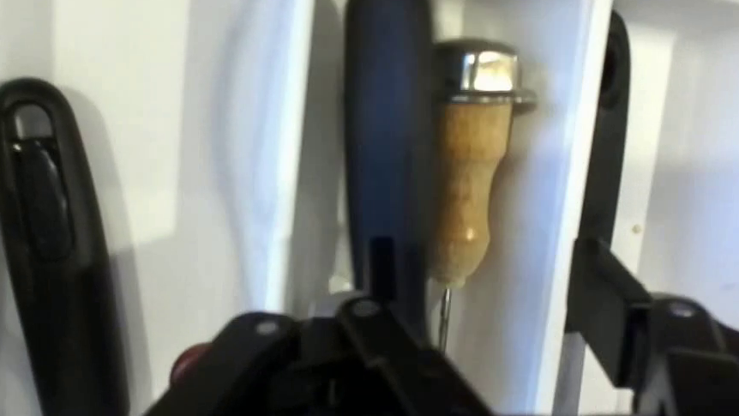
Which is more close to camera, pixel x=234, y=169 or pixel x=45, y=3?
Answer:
pixel x=45, y=3
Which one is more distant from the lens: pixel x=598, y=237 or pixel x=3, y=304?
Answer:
pixel x=598, y=237
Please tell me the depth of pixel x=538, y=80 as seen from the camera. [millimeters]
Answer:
207 mm
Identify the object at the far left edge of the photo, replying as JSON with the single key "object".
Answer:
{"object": "black utensil handle"}
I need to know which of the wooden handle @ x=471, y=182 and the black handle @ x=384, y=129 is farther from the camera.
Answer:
the wooden handle
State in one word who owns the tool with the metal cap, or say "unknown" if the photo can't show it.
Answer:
Unknown
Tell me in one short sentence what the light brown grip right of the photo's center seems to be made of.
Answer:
It seems to be made of wood.
